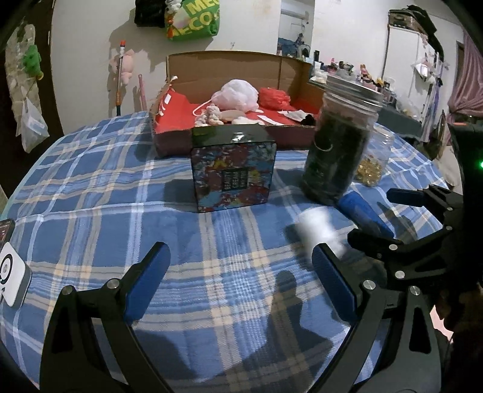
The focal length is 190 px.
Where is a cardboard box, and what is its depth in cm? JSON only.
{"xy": [232, 158], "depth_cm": 14.0}
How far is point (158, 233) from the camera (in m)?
0.145
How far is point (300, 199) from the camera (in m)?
0.187
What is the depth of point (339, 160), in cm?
15.2
